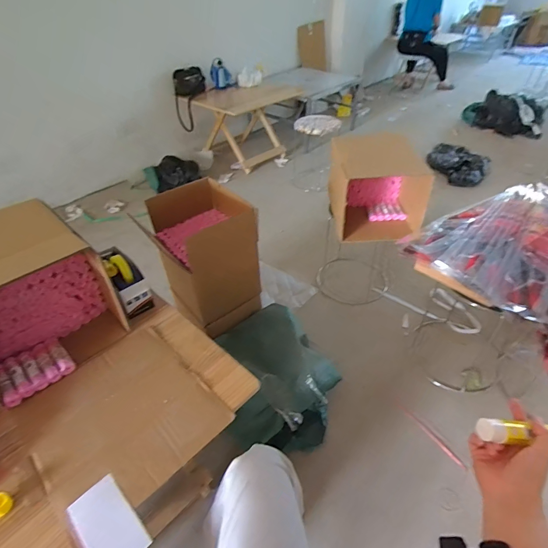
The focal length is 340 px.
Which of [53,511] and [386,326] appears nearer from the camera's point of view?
[53,511]

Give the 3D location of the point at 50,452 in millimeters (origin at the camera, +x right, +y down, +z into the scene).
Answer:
(-456, 365, 704)

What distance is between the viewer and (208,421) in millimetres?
713

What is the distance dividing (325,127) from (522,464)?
217.5cm

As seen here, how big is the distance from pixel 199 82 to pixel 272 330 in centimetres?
214.4

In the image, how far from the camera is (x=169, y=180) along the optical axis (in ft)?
9.084

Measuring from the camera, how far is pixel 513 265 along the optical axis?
3.114 feet

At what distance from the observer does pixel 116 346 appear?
2.992ft

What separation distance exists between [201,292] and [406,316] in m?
0.946

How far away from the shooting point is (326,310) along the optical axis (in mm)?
1589

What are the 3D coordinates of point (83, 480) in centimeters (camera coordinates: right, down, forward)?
(-36.0, 39.0, 65.0)

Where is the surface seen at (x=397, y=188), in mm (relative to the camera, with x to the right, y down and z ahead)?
(510, -353, 1420)

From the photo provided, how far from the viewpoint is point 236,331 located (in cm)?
133.2

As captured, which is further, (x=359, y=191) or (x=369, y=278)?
(x=369, y=278)

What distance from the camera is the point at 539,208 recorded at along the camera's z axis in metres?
1.098

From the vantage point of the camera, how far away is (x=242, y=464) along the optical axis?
0.662m

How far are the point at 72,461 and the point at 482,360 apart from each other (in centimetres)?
139.0

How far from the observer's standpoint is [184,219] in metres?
1.346

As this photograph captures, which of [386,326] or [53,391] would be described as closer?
[53,391]

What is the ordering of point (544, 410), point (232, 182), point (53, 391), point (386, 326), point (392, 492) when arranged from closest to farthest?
point (53, 391) < point (392, 492) < point (544, 410) < point (386, 326) < point (232, 182)

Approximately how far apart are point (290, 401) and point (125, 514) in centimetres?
62.3

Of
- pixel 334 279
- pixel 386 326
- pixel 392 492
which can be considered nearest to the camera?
pixel 392 492

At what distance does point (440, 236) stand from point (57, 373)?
1.129 meters
